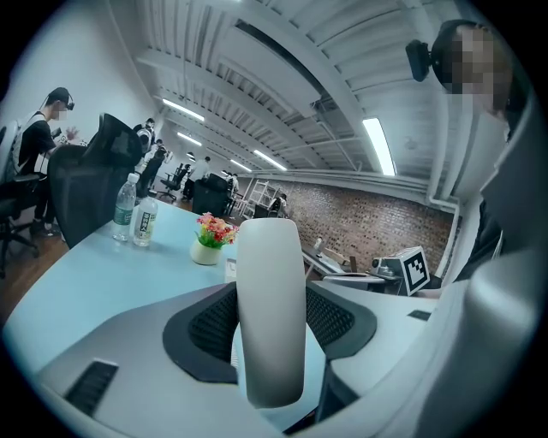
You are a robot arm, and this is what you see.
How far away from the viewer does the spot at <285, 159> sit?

About 4.5 meters

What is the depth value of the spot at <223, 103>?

About 2.4 meters

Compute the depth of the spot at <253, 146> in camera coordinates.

About 4.0 meters

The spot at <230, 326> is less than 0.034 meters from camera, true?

No

